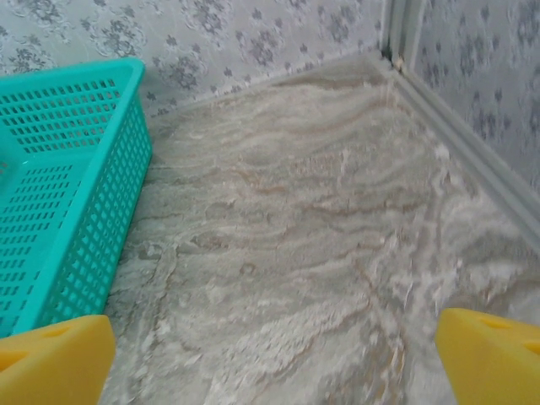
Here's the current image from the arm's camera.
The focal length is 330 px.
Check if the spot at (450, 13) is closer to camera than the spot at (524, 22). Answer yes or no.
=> no
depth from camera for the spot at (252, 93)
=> 46 centimeters
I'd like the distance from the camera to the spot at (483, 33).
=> 35 centimeters
